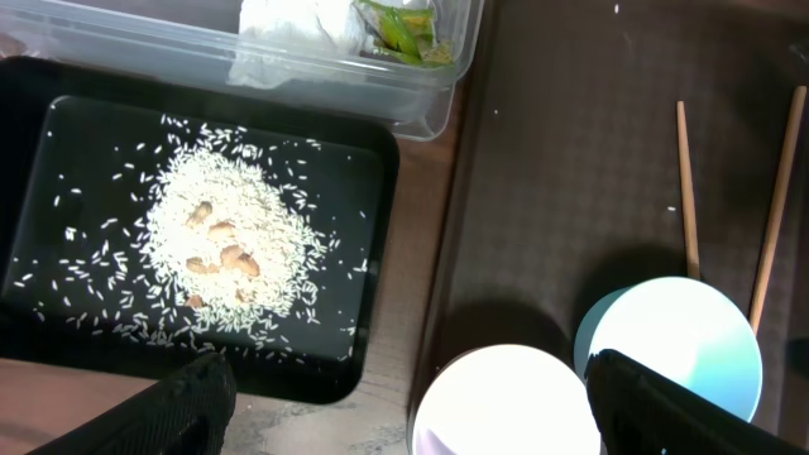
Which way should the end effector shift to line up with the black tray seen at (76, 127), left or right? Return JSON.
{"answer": "left"}
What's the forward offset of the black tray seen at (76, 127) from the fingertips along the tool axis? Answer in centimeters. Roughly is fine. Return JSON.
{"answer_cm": 23}
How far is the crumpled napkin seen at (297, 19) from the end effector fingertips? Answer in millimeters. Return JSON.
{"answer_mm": 289}
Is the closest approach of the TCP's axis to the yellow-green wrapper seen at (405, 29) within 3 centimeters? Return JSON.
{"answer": false}
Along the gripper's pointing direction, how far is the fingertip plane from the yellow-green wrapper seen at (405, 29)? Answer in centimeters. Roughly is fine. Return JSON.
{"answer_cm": 16}
